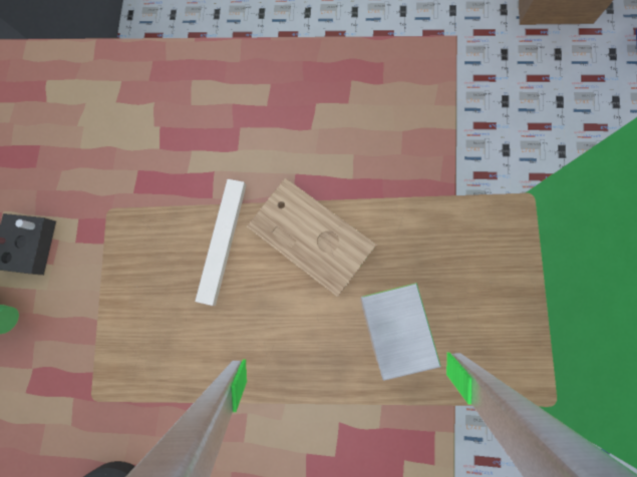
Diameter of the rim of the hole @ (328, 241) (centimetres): 2.5
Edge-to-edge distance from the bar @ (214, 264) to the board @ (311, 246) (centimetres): 1.6
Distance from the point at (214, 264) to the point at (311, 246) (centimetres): 11.3
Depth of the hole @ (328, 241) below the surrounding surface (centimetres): 0.5
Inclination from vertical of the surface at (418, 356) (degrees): 90
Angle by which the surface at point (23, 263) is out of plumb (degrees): 90
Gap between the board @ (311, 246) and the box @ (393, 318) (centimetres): 2.2
